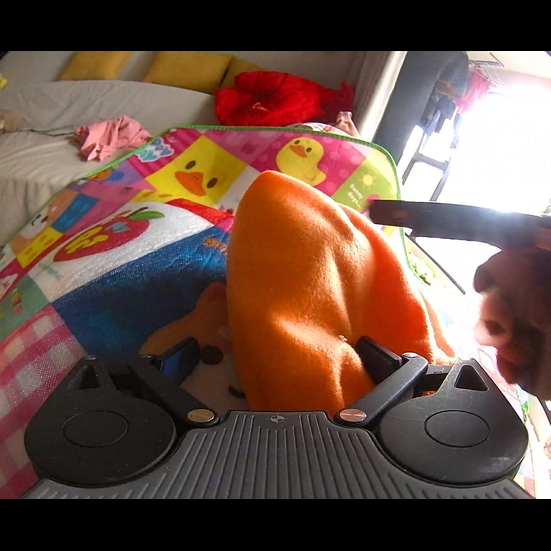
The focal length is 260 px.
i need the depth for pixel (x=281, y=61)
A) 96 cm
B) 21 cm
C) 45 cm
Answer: A
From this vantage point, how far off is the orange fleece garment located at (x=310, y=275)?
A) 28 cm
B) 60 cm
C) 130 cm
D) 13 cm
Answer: D
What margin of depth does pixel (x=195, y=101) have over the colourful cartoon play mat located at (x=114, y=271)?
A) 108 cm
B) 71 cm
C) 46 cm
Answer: B
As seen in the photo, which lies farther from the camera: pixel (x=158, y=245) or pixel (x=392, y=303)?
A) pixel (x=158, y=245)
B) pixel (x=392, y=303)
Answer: A
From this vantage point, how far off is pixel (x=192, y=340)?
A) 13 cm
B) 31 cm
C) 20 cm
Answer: A
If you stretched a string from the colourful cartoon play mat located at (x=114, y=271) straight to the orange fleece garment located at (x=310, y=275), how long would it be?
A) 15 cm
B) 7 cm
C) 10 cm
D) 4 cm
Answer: A
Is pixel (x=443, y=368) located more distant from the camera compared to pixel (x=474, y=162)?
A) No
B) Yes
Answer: A
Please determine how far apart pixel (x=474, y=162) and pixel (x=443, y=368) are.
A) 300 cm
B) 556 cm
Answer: A
